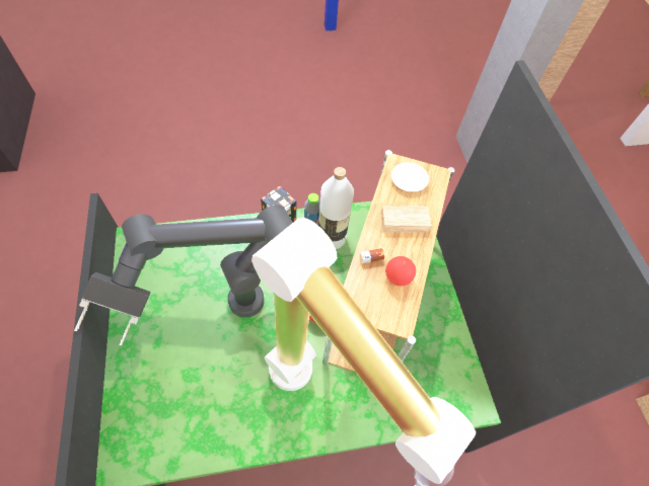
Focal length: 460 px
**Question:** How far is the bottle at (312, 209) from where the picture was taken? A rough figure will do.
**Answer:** 136cm

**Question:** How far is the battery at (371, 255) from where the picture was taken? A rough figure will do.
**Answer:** 99cm

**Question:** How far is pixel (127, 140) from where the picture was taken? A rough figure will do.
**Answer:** 245cm

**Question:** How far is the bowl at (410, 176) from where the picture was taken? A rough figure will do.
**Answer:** 114cm

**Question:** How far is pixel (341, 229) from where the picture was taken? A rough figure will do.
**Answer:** 131cm

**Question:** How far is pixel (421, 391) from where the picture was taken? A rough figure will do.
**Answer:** 70cm

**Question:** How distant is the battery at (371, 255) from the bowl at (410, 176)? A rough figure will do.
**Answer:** 27cm

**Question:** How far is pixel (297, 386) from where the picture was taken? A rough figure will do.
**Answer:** 115cm

